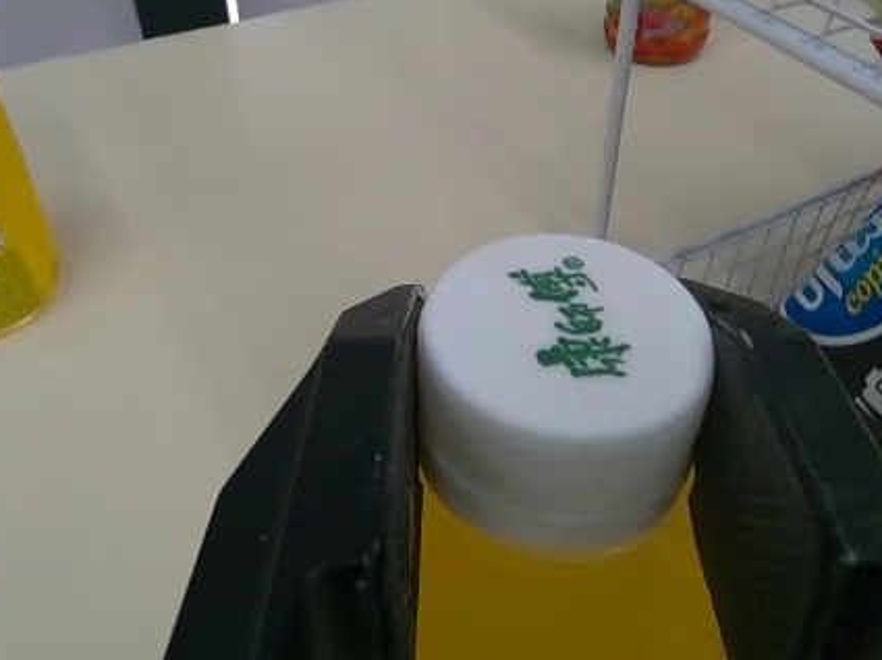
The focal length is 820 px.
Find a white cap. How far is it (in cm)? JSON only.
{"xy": [565, 358], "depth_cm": 8.0}
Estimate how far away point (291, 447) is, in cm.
6.7
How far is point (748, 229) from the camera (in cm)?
26.0
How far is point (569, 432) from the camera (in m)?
0.072
